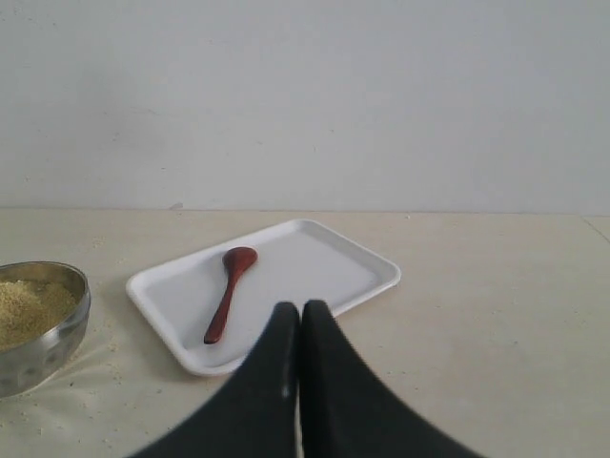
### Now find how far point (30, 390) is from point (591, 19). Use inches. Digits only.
27.9

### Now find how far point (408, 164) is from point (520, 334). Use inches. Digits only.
11.4

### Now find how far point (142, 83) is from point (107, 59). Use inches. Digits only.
2.0

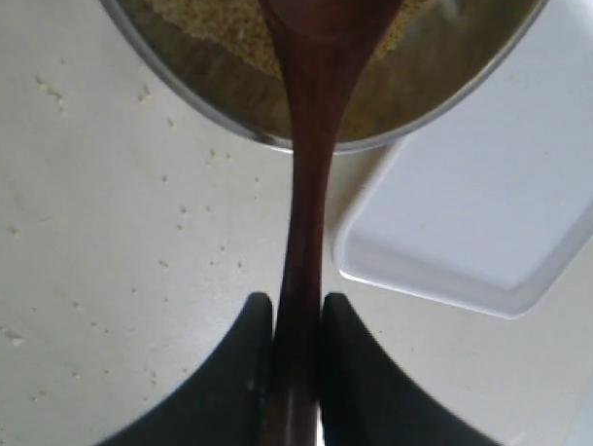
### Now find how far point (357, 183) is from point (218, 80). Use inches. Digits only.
5.0

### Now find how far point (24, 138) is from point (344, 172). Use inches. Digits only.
5.3

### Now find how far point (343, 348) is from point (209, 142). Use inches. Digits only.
4.6

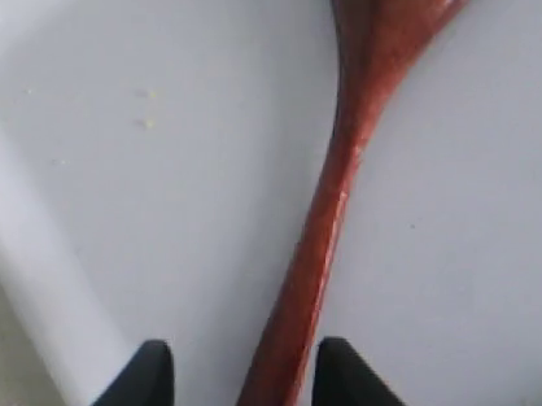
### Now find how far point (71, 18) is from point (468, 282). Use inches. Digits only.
5.2

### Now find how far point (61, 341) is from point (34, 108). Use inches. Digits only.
2.7

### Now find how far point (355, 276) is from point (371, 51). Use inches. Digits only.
2.2

